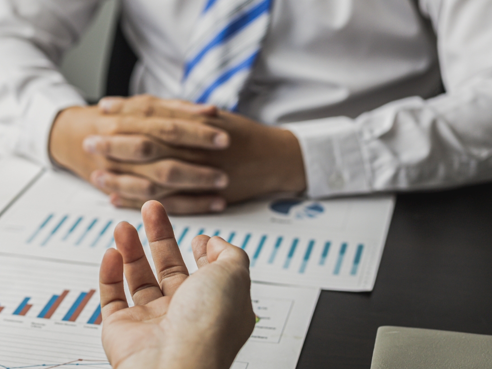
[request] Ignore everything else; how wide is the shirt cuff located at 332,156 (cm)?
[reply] ~6.9cm
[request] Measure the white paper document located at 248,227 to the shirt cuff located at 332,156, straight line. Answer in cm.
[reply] ~11.5cm
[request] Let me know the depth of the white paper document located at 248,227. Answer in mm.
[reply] ~721mm
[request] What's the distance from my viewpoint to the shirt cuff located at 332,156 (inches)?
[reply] ~30.9in
